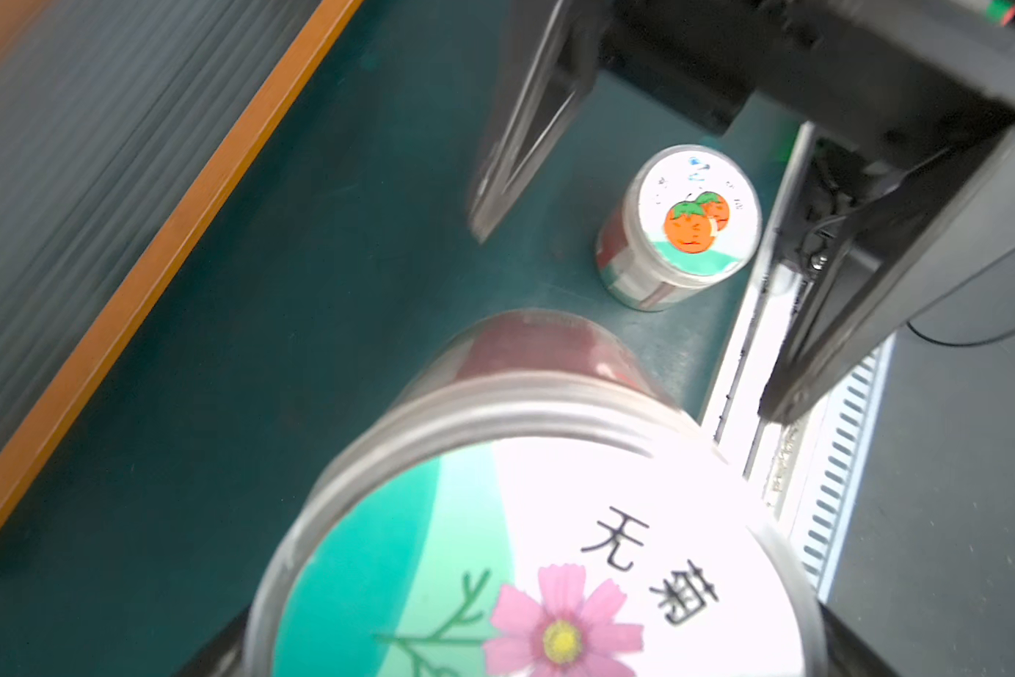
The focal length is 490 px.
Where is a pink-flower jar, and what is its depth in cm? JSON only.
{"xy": [533, 603], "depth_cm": 6.4}
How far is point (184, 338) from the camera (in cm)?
32.1
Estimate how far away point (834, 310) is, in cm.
13.9
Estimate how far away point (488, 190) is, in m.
0.137
